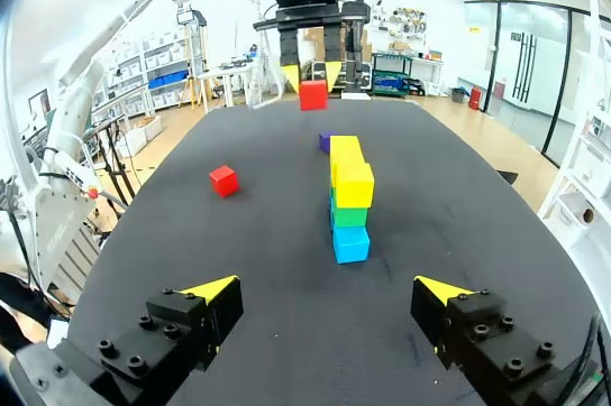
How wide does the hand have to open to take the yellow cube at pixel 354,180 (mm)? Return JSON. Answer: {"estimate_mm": 31}
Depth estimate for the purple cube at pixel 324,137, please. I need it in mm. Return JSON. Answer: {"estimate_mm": 404}
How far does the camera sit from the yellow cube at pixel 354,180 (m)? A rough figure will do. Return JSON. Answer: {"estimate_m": 0.19}
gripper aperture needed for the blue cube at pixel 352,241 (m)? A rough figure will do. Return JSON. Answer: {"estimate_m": 0.03}
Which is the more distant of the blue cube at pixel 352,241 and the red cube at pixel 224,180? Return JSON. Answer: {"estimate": "red cube"}
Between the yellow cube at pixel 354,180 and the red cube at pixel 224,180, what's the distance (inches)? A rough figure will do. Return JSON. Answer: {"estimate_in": 8}
